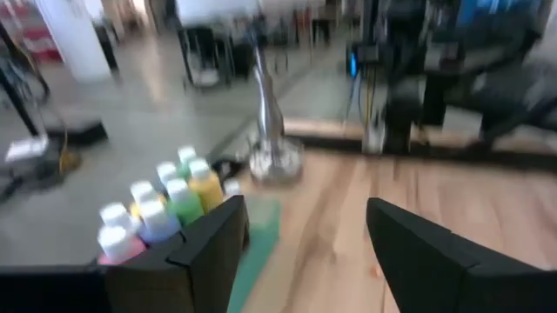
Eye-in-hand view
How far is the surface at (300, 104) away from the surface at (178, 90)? ~2.21m
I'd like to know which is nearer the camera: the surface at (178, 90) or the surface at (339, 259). the surface at (339, 259)
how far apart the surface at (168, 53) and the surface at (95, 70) ~1.77m
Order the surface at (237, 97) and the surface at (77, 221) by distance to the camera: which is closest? the surface at (77, 221)
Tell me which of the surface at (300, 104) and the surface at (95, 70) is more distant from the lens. the surface at (95, 70)
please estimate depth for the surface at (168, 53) ~6.44m
